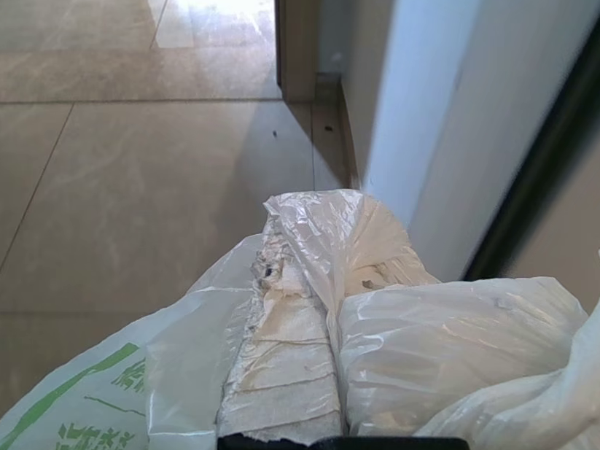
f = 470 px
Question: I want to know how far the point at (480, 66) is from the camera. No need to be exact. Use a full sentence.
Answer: In camera coordinates, the point at (480, 66) has a depth of 41 centimetres.

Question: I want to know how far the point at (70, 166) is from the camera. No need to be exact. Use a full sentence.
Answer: In camera coordinates, the point at (70, 166) has a depth of 104 centimetres.

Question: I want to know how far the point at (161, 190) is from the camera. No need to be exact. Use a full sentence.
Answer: In camera coordinates, the point at (161, 190) has a depth of 100 centimetres.

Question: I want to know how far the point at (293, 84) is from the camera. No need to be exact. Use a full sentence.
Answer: In camera coordinates, the point at (293, 84) has a depth of 116 centimetres.

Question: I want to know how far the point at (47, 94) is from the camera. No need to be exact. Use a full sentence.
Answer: In camera coordinates, the point at (47, 94) has a depth of 121 centimetres.

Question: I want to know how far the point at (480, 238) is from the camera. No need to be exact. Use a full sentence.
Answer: In camera coordinates, the point at (480, 238) has a depth of 60 centimetres.

